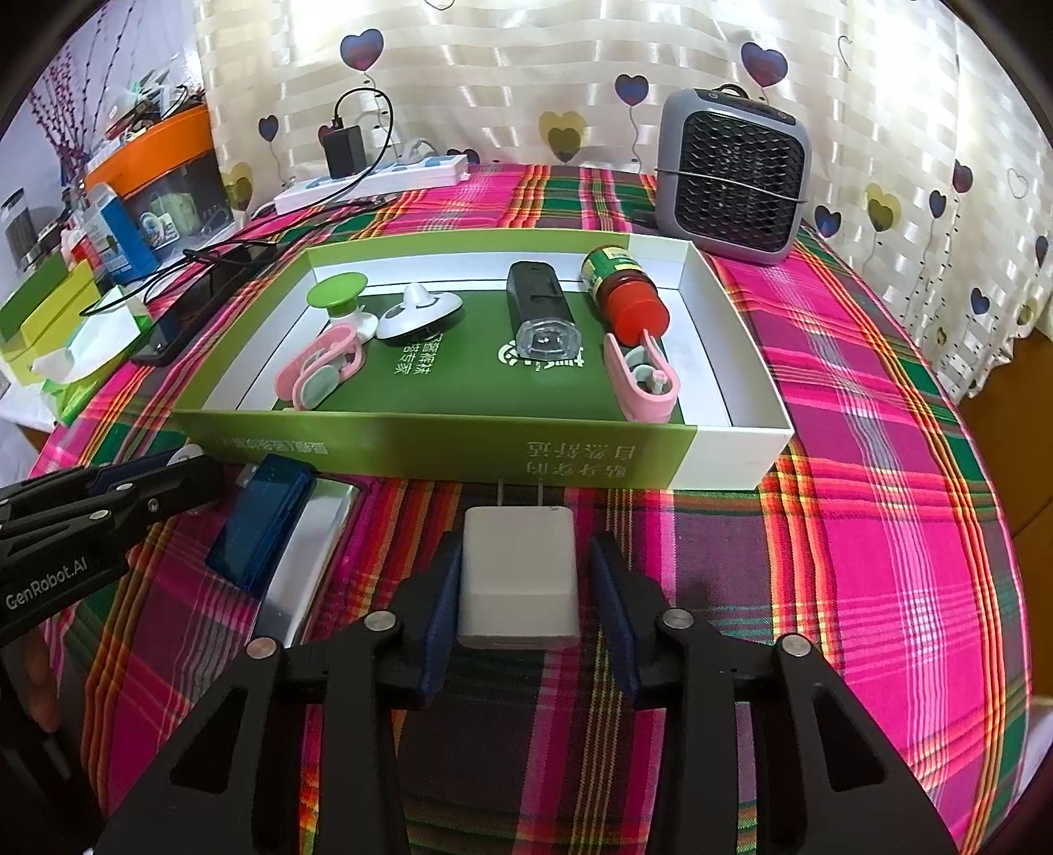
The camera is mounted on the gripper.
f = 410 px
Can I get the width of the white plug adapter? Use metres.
around 0.031 m

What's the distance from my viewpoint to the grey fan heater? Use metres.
around 0.210 m

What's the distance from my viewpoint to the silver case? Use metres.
around 0.116 m

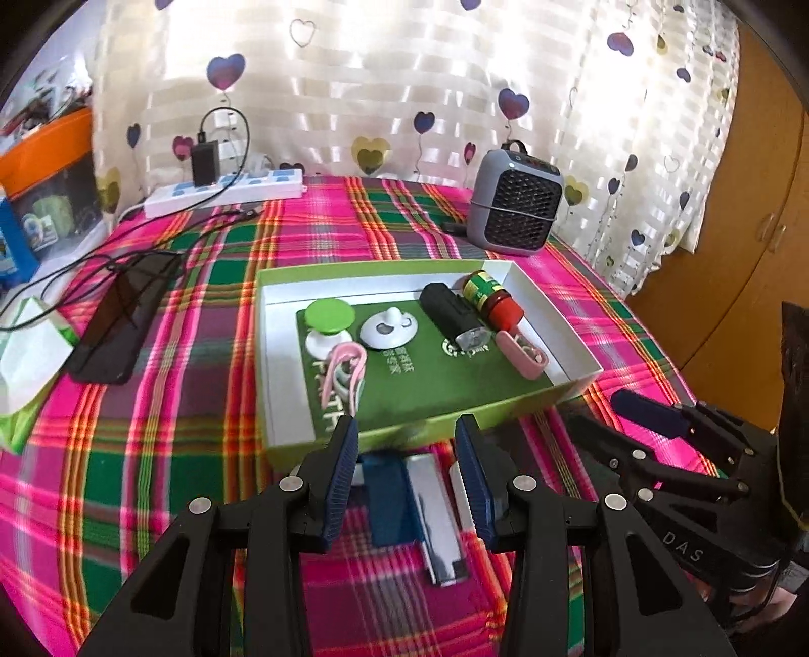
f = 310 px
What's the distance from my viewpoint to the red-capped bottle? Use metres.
around 0.252 m

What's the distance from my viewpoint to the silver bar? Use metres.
around 0.143 m

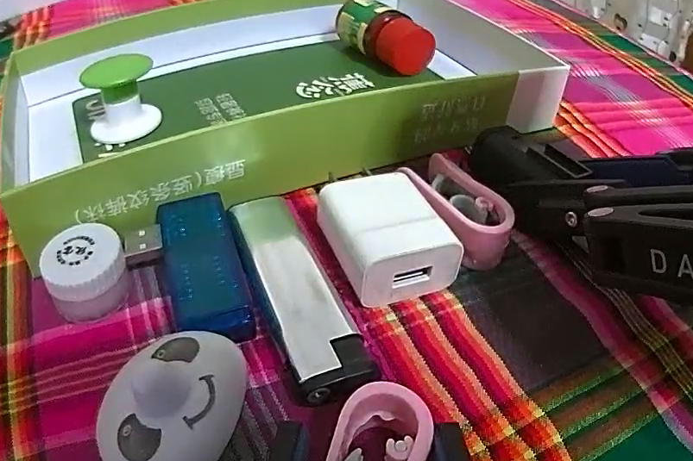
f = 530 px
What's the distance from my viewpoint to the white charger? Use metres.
around 0.149 m

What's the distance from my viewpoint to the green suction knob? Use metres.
around 0.197 m

